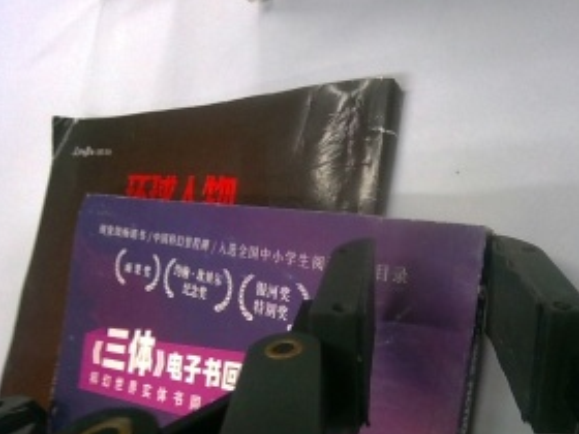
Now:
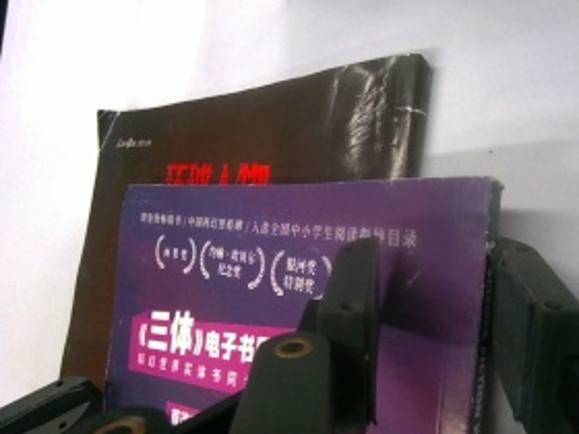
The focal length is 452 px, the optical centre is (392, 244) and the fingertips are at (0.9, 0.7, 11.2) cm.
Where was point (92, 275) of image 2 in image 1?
[39, 288]
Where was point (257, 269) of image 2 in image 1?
[224, 292]
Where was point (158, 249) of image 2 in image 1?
[118, 263]
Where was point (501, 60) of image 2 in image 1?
[469, 87]
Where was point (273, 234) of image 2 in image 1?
[242, 257]
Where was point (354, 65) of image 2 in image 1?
[328, 84]
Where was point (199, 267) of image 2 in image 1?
[163, 285]
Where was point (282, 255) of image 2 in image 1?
[251, 278]
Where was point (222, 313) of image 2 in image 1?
[186, 334]
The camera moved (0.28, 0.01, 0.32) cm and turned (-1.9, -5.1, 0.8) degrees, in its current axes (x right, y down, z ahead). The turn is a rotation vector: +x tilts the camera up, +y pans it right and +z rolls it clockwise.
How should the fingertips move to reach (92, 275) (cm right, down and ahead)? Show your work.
Match in image 1: (39, 288)
Lens distortion: small
With the camera's turn undone = (39, 288) rotated by (1.9, 5.1, -0.8) degrees = (101, 275)
Disparity in x = 101 − 92 = 9 px, too small to triangulate
Depth by eye ≈ 23.5 cm
Right of the camera ≈ -15.8 cm
Down from the camera ≈ 1.6 cm
From the fingertips = (right, down, depth) − fingertips = (-15.8, 1.6, 23.5) − (0.9, 0.7, 11.2) = (-16.7, 0.9, 12.3) cm
Between the fingers? no
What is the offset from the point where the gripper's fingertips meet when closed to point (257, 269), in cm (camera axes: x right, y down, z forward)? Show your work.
Match in image 1: (224, 292)
Lens distortion: small
With the camera's turn undone = (224, 292) rotated by (1.9, 5.1, -0.8) degrees = (269, 278)
Disparity in x = 269 − 257 = 12 px
Pixels from centre = 269 − 392 = -123 px
Depth = (focal length × move right − pixels from centre × move ahead) ÷ disparity = (452 × 0.28 − (-123) × 0.32) ÷ 12 = (126.56 − (-39.36)) ÷ 12 = 165.92 ÷ 12 = 13.8 cm
Right of the camera = (x − centre x) × depth ÷ focal length = (257 − 392) × 13.8 ÷ 452 = -4.1 cm
Down from the camera = (y − centre y) × depth ÷ focal length = (269 − 244) × 13.8 ÷ 452 = 0.8 cm
From the fingertips = (right, down, depth) − fingertips = (-4.1, 0.8, 13.8) − (0.9, 0.7, 11.2) = (-5.0, 0.1, 2.6) cm
Between the fingers? no
